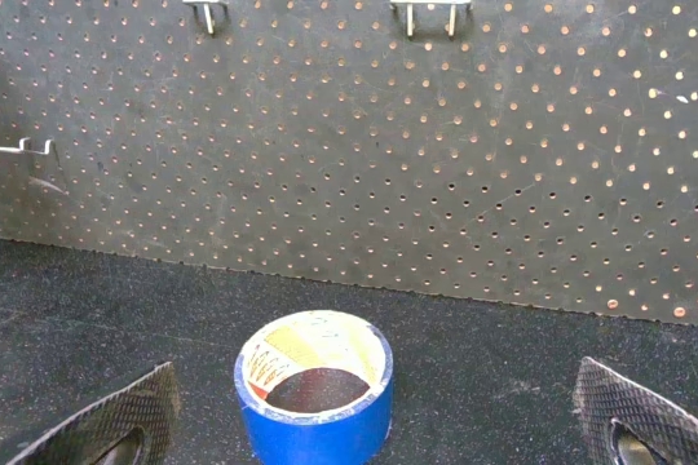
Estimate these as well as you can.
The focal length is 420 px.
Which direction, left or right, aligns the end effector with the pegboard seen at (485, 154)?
right
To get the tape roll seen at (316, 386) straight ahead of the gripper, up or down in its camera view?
down
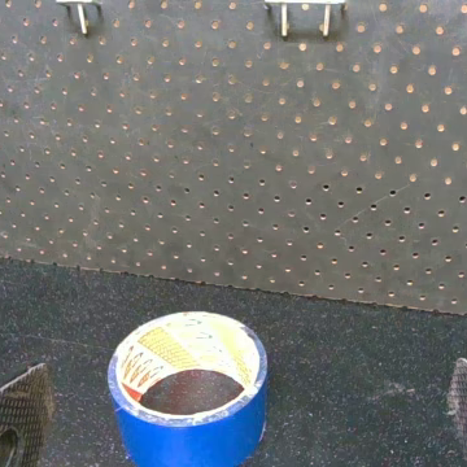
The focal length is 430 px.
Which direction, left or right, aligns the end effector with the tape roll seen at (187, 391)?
left
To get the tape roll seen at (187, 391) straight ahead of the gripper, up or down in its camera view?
down
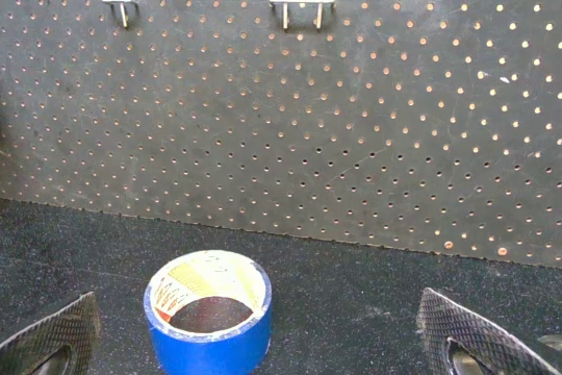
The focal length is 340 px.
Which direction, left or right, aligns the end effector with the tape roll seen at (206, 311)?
left
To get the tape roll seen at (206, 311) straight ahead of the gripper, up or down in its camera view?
down
